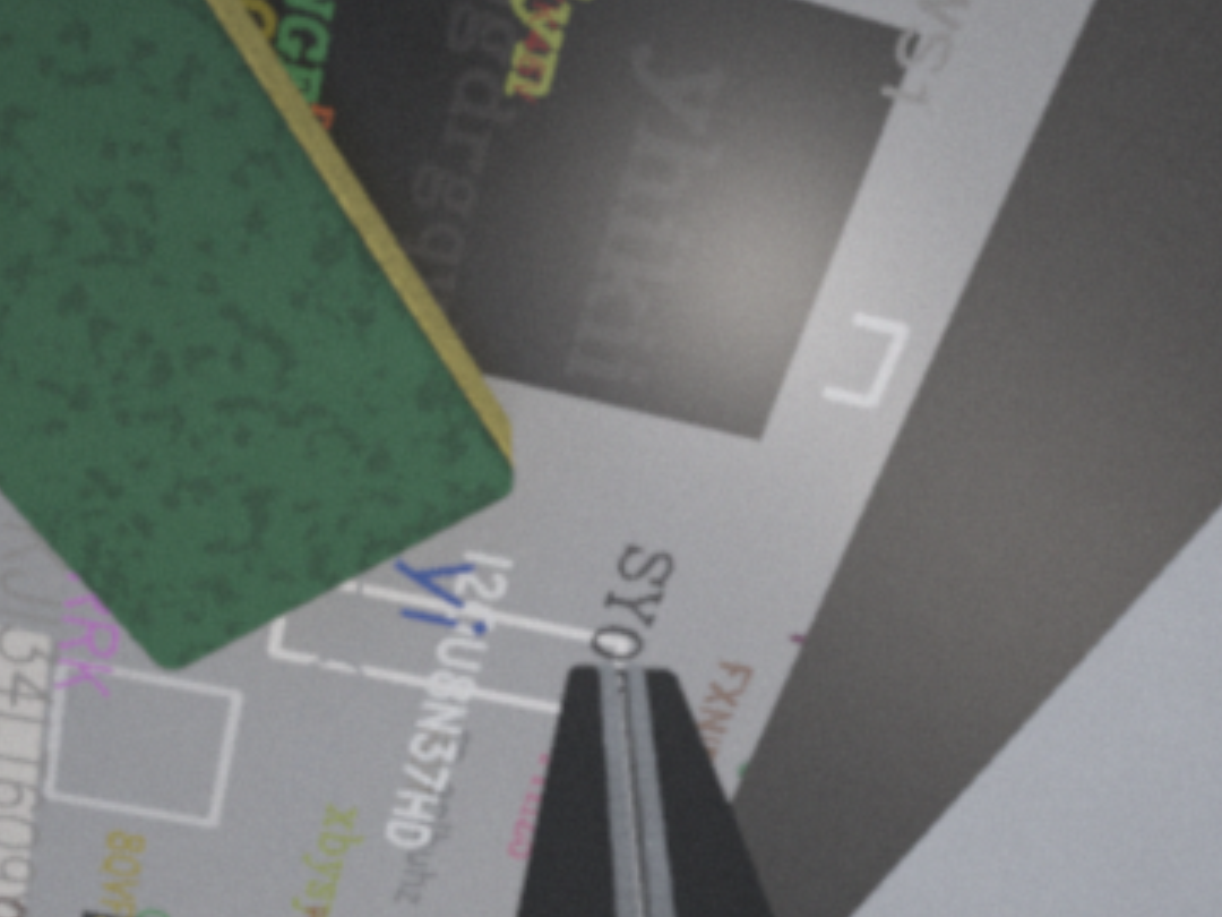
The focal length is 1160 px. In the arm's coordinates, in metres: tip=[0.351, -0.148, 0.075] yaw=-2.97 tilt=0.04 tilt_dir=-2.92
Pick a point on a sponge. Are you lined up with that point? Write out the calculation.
Sponge: at (110, 256)
Spot straight below the gripper: (559, 324)
Error right in the image ≈ -0.068 m
Error up in the image ≈ 0.018 m
Image right, in the arm's axes = (cos(yaw), sin(yaw)) = (cos(-2.97), sin(-2.97)) = (-0.985, -0.171)
Image up, in the arm's axes = (-sin(yaw), cos(yaw)) = (0.171, -0.985)
Move = error right × image right + error up × image up = -0.068 × (-0.985, -0.171) + 0.018 × (0.171, -0.985) = (0.070, -0.006) m
New position = tip + move = (0.351, -0.148) + (0.070, -0.006) = (0.421, -0.154) m
Distance to move = √(0.070² + (-0.006)²) = 0.070 m
Lined up (within 0.02 m)? 0.070 ≥ 0.02, so no
